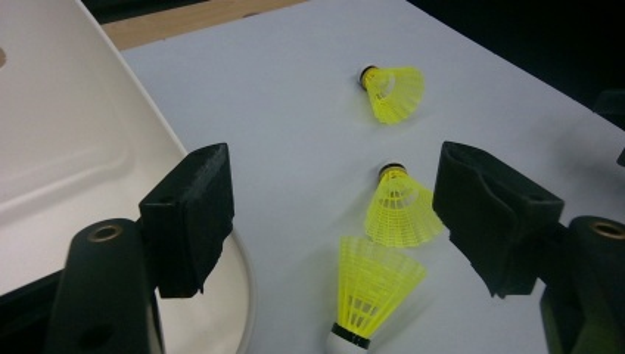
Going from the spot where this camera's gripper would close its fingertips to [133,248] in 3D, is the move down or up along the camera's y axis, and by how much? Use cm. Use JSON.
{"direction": "down", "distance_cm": 1.9}

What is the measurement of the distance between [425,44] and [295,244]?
0.385 metres

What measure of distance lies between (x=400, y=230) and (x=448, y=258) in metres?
0.048

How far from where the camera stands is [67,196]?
0.256 m

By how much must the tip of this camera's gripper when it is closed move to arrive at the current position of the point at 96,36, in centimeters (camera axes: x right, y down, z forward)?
(-11.5, -6.8, 5.4)

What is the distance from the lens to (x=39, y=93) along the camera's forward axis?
0.753 feet

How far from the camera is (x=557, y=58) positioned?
57.6cm

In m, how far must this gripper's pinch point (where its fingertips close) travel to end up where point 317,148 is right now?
0.223

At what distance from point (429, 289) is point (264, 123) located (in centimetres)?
22.4

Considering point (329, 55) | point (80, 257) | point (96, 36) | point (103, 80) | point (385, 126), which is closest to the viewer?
point (80, 257)

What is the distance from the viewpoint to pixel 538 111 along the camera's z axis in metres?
0.424

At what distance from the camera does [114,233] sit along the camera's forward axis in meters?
0.072

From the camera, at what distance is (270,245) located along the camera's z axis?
0.260 meters

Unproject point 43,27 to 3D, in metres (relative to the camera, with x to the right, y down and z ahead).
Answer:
(-0.175, -0.097, 0.207)

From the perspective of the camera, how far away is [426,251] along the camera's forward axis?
0.277 metres

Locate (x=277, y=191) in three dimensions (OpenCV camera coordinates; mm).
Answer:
(-32, 12, 292)

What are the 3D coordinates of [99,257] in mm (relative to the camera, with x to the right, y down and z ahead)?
(-42, 16, 63)

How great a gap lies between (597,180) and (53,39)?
0.526m

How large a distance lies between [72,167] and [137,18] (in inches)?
11.05

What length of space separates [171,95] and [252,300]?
0.784ft

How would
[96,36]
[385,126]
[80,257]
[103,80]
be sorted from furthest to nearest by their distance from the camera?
[385,126], [103,80], [96,36], [80,257]

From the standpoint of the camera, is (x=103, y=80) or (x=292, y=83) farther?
(x=292, y=83)

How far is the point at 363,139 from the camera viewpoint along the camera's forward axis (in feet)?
1.135

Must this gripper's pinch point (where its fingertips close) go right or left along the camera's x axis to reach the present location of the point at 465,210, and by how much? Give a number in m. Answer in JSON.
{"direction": "right", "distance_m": 0.038}

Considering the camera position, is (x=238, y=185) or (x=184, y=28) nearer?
(x=238, y=185)

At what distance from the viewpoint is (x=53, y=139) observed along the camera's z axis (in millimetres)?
253

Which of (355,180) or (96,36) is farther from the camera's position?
(355,180)
